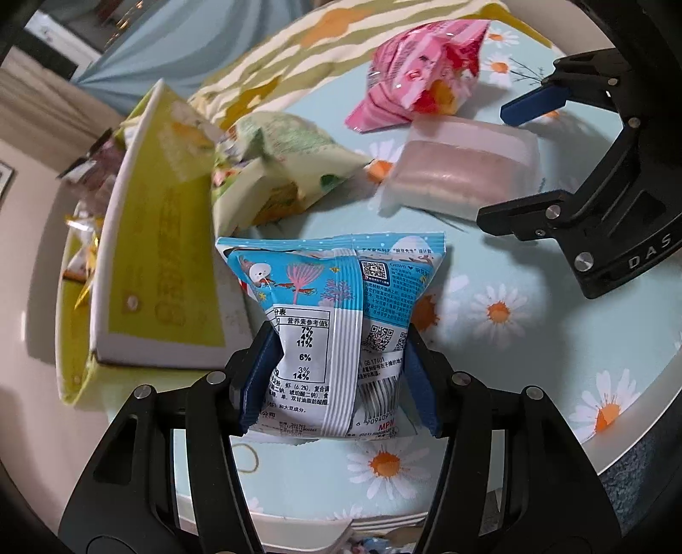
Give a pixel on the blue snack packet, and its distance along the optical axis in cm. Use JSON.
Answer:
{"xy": [332, 306], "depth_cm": 9.3}

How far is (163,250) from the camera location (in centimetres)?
13.3

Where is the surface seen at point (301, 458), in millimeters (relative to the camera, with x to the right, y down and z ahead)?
(-28, 143, 151)

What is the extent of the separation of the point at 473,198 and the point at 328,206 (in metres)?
0.109

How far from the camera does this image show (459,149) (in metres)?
0.130

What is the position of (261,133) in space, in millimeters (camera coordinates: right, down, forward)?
(-50, -82, 148)

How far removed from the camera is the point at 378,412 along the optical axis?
0.297 ft

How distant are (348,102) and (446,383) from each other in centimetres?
25.2

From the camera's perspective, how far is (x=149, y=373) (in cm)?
10.0

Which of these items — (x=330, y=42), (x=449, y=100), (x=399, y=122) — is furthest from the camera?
(x=330, y=42)

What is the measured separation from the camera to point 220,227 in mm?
149

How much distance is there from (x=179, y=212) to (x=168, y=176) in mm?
30

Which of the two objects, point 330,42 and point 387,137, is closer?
point 387,137

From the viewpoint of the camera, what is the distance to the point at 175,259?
0.141 meters

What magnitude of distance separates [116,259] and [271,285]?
0.087 meters

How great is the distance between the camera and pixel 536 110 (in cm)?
11.5

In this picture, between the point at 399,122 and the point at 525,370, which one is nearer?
the point at 525,370

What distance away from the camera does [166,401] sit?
6.3 cm
